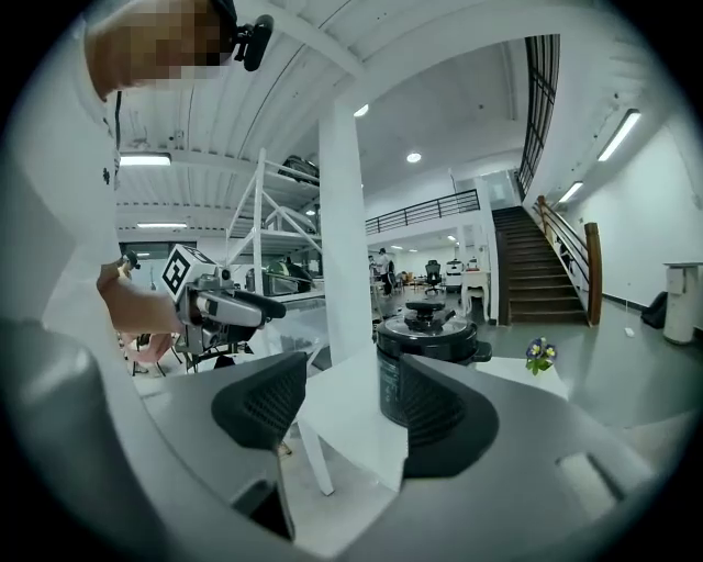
**Judging by depth only, is the point at <323, 426> nearer to the viewer than the point at <503, 253>?**
Yes.

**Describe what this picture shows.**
A fisheye view past two black gripper jaws shows a dark pot with a lid on a white table in a large white hall with a staircase, while a person at the left holds another gripper device.

**How far back from the lens is the cooker at <426, 349> in meters?**
0.29

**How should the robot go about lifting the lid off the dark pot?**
Grip the black knob on top of the lid firmly and raise it straight up, keeping it level.

**Tell me the distance from the viewpoint to the point at <211, 212>. (in meters)**
3.09

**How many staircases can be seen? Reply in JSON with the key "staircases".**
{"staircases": 1}

